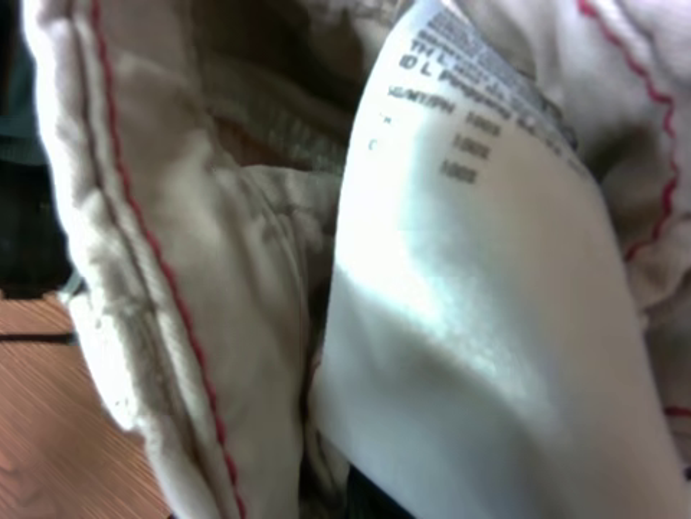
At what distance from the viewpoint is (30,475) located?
1.197ft

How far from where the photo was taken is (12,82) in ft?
0.495

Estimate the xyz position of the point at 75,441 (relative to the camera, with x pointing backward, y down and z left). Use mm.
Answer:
(-347, 143, 212)

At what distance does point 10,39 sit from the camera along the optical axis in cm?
14.6

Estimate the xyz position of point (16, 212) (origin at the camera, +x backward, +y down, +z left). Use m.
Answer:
(-0.158, -0.017, 0.119)

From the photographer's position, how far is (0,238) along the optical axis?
0.515 feet

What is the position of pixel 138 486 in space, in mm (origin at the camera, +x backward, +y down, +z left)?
(-314, 159, 145)

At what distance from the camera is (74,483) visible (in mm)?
342

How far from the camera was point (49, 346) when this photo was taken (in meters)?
0.374

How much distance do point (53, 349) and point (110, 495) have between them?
0.428 ft

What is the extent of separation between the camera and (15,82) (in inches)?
5.97

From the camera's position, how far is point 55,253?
16.8cm

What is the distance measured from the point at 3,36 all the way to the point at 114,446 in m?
0.286

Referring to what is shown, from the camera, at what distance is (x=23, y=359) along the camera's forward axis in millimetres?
388

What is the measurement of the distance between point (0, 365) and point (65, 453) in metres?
0.123
